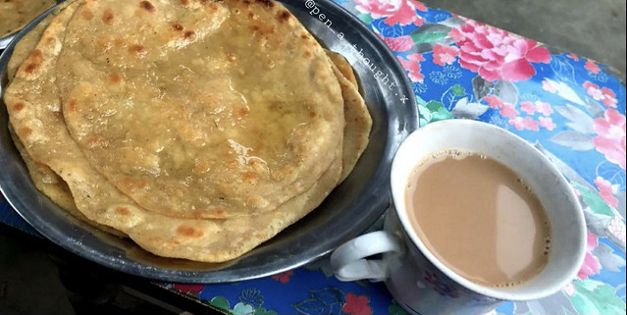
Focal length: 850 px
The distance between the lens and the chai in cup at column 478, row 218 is 38.6cm.
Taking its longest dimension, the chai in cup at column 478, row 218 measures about 7.4cm.
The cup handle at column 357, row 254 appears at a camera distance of 36.9cm.
